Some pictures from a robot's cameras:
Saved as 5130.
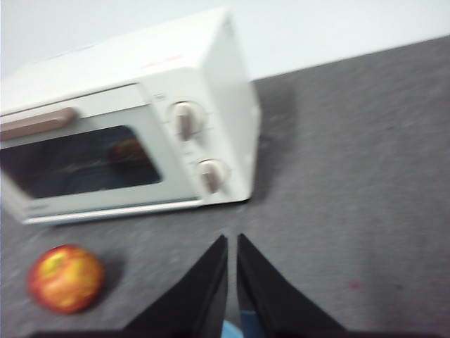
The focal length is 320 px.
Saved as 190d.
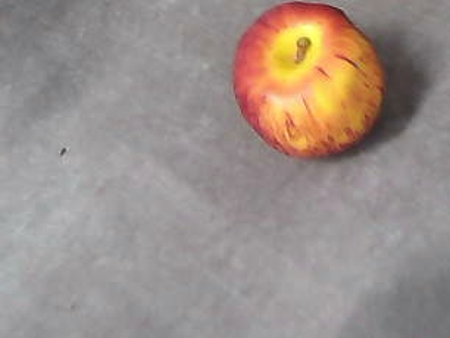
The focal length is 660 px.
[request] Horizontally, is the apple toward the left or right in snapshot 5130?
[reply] Left.
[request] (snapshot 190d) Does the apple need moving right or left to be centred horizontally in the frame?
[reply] Left.
